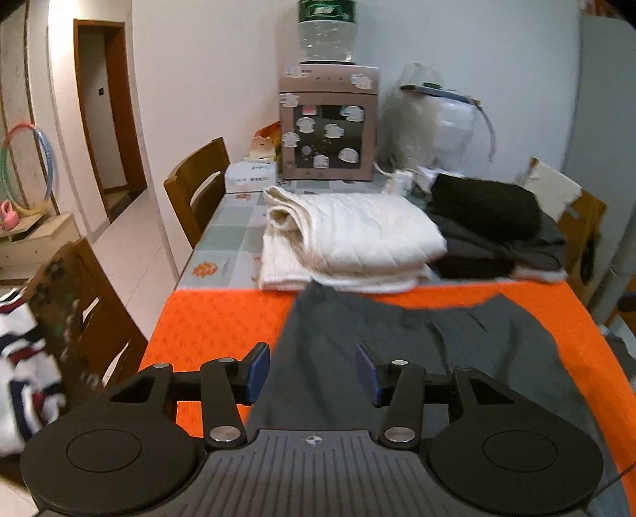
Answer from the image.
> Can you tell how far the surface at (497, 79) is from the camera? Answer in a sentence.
In this image, the depth of the surface at (497, 79) is roughly 30.9 inches.
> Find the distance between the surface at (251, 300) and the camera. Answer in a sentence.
The depth of the surface at (251, 300) is 17.8 inches.
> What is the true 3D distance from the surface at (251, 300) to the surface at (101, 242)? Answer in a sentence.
The distance from the surface at (251, 300) to the surface at (101, 242) is 97.5 inches.
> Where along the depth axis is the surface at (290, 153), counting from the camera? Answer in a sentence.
In this image, the depth of the surface at (290, 153) is roughly 31.8 inches.
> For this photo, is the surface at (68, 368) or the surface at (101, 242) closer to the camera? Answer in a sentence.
Out of the surface at (68, 368) and the surface at (101, 242), closest to the camera is the surface at (68, 368).
